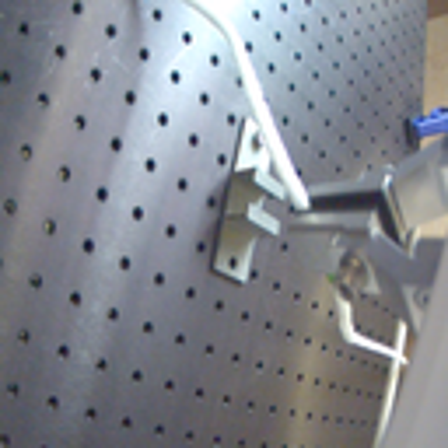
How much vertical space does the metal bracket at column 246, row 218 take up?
It's 2.8 centimeters tall.

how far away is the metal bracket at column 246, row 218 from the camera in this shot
Looks like 23.6 centimeters.

